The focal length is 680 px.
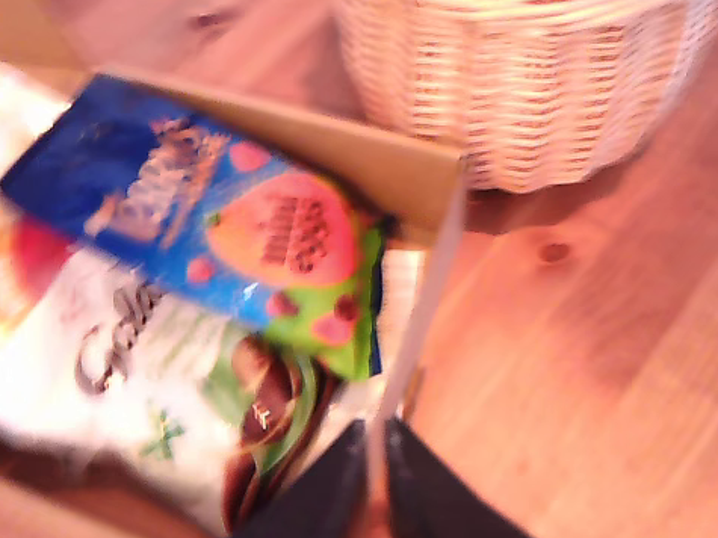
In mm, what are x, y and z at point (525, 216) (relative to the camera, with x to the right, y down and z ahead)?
(88, -28, 366)

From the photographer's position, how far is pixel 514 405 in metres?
0.31

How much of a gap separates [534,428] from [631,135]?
0.14 m

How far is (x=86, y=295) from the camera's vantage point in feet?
0.95

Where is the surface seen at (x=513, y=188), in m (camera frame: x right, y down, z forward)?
(0.077, -0.040, 0.343)

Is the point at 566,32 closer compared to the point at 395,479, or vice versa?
the point at 395,479

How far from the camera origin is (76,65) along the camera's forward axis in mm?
354

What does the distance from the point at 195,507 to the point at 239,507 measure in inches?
0.72

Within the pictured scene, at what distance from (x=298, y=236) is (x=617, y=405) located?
163 mm

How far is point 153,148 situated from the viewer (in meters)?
0.30

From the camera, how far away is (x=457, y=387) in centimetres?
32.0

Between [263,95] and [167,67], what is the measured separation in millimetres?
72

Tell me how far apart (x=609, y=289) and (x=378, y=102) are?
0.15m

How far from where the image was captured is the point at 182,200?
0.955 feet

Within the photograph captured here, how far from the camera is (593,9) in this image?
10.42 inches

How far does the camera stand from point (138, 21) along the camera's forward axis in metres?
0.47

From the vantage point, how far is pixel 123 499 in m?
0.30

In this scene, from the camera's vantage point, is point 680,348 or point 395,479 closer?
point 395,479

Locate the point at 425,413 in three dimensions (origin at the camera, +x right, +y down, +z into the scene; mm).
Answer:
(31, 67, 315)

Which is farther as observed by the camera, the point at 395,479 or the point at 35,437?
the point at 35,437
